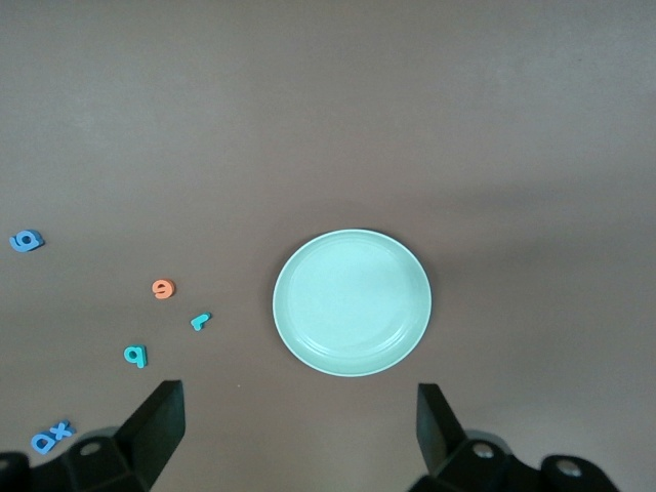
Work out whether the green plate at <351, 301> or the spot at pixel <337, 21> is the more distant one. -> the green plate at <351, 301>
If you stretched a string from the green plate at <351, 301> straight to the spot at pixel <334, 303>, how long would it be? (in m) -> 0.022 metres
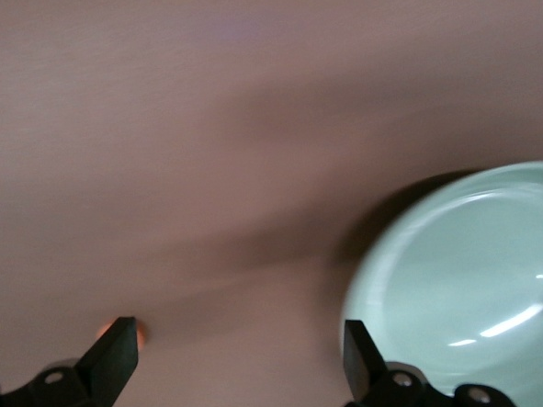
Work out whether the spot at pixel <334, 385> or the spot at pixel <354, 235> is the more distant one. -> the spot at pixel <334, 385>
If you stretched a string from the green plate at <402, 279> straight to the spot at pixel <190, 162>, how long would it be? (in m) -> 0.155 metres
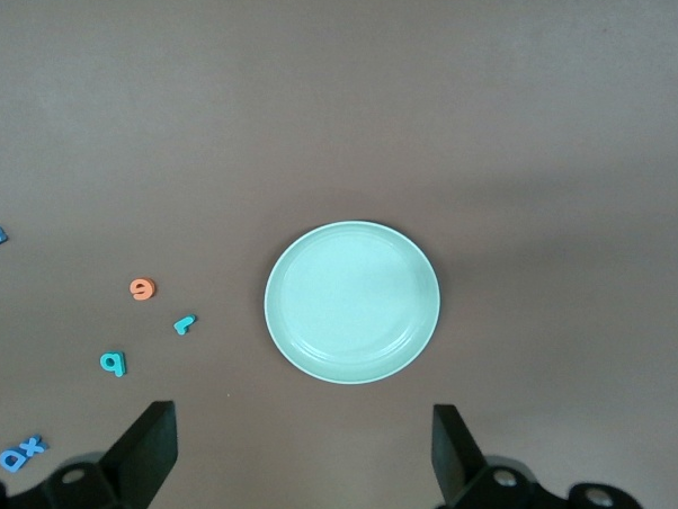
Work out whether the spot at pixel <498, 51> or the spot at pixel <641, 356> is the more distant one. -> the spot at pixel <641, 356>
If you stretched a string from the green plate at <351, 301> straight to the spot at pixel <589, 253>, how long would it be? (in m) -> 0.284 metres
